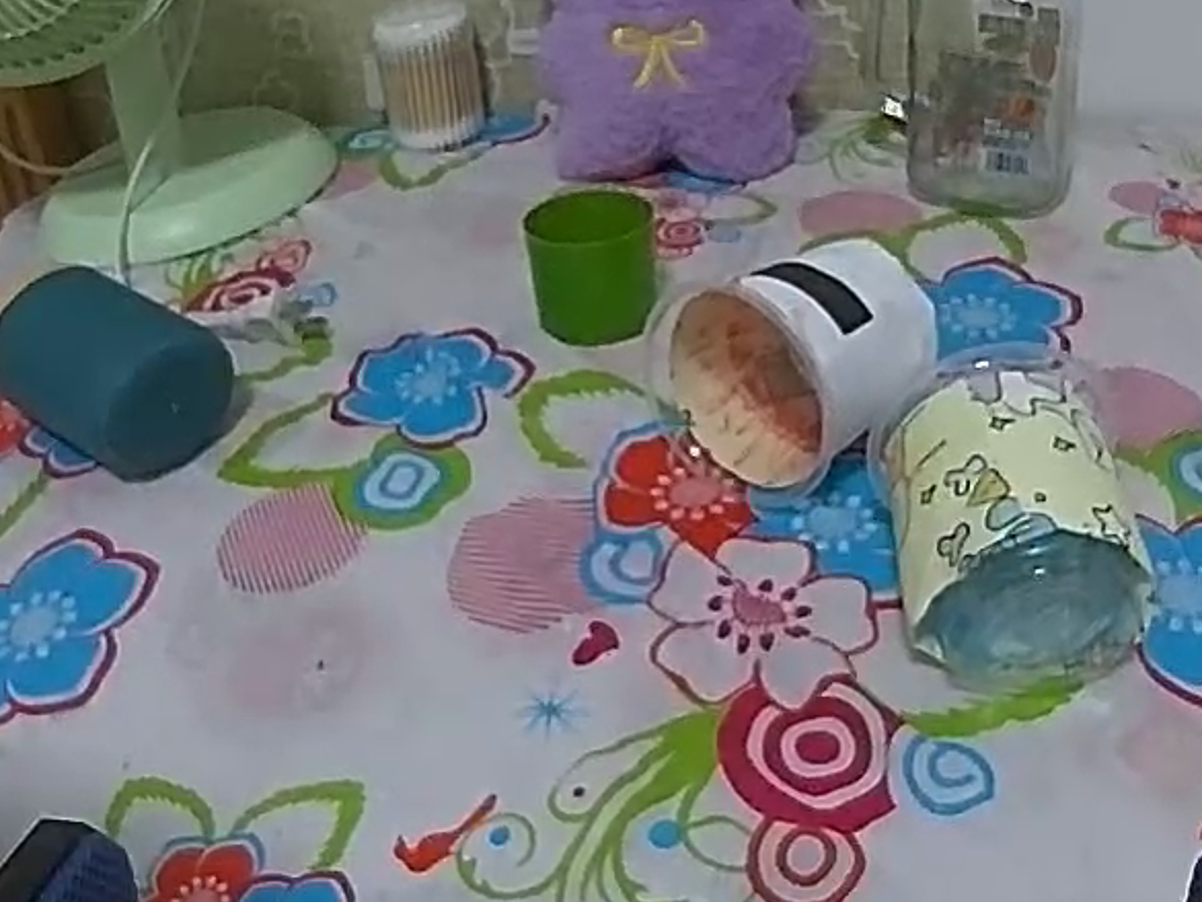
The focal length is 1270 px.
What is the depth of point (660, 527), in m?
0.40
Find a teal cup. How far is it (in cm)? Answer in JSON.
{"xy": [109, 372], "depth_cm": 42.9}
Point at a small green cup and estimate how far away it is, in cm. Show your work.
Location: (588, 266)
Edge pixels: (530, 270), (656, 264)
Apparent size = sqrt((656 - 530)^2 + (270 - 264)^2) = 126 px
True size ≈ 4.9 cm
Distance from the camera = focal length * true size / apparent size = 1270 * 4.9 / 126 = 49.4 cm
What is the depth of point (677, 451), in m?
0.44
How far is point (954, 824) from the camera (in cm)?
30.3
